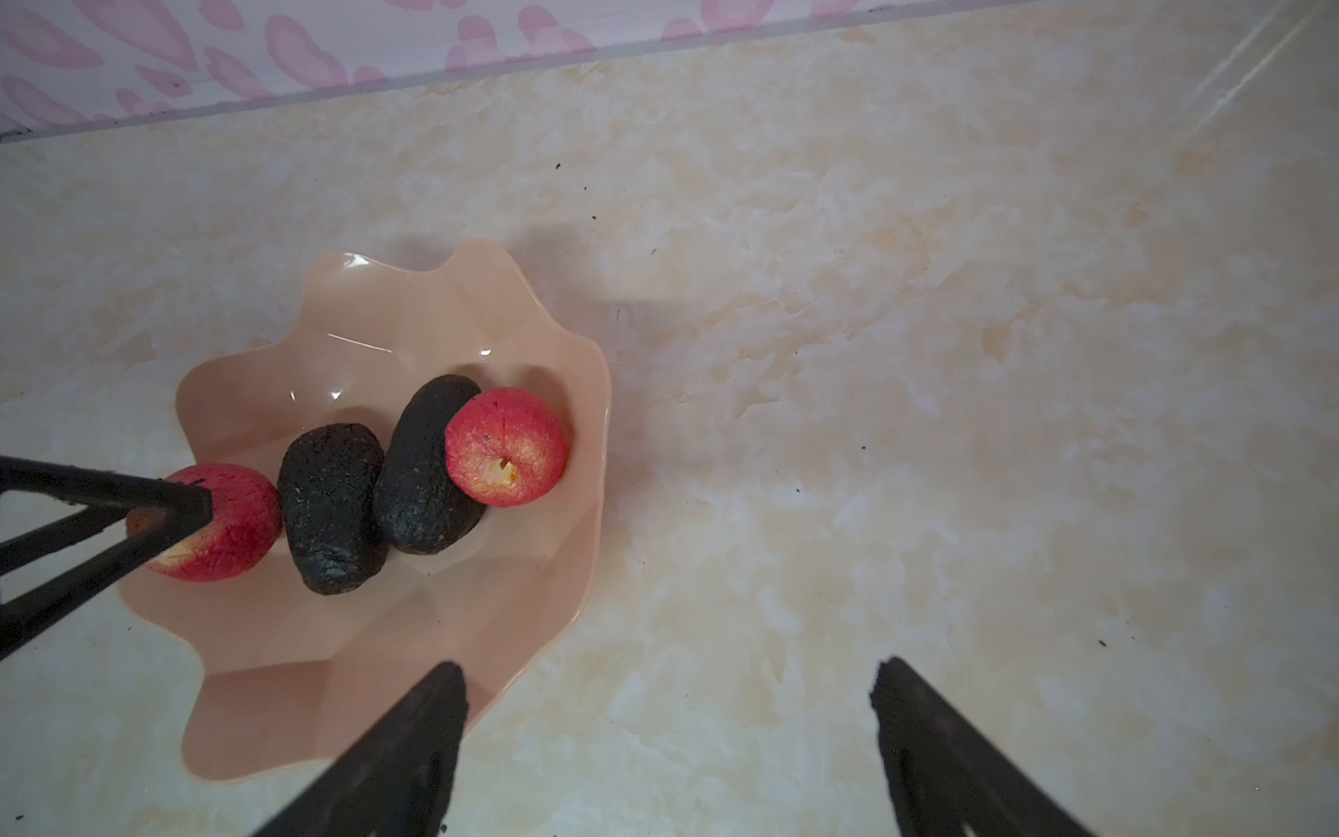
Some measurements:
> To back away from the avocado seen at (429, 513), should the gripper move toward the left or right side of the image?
right
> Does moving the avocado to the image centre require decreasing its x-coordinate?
no
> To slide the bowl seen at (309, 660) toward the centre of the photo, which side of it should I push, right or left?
left
